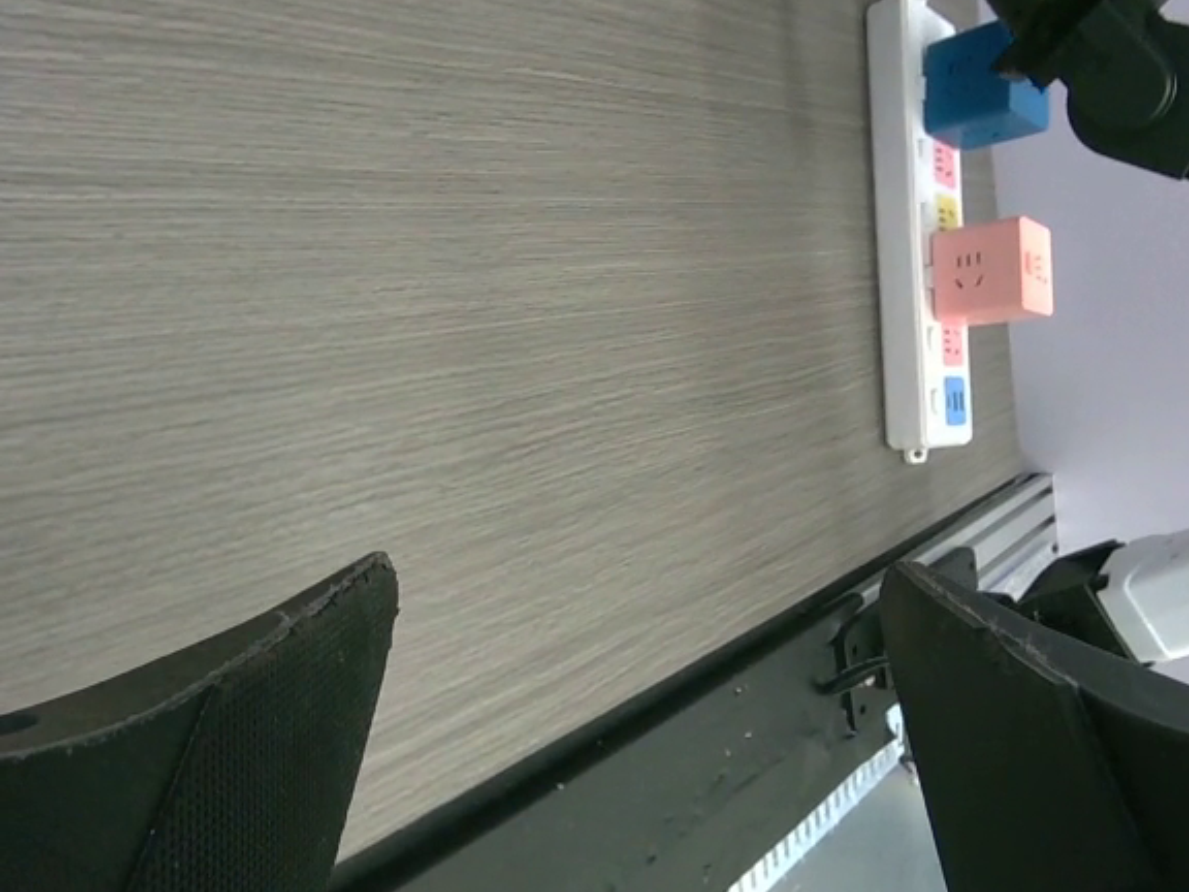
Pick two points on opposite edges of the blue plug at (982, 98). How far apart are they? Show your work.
Real span: about 7.2 cm
Edge pixels: (965, 32), (995, 144)
Span in pixels = sqrt((995 - 965)^2 + (144 - 32)^2) = 116 px
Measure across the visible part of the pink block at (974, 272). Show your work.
Real span: about 7.4 cm
Edge pixels: (933, 275), (1048, 267)
Span in pixels = sqrt((1048 - 933)^2 + (275 - 267)^2) = 115 px
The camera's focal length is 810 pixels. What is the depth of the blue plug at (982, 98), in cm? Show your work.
Depth = focal length * real span / span in pixels = 810 * 7.2 / 116 = 50.3 cm
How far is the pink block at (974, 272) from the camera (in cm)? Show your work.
Depth = focal length * real span / span in pixels = 810 * 7.4 / 115 = 52.1 cm
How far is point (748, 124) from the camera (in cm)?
45.0
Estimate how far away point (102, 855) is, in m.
0.067
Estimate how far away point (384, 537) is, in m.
0.290
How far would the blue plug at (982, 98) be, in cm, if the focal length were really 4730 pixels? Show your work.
Depth = focal length * real span / span in pixels = 4730 * 7.2 / 116 = 293.6 cm
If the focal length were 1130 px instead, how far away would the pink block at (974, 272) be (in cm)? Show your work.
Depth = focal length * real span / span in pixels = 1130 * 7.4 / 115 = 72.7 cm
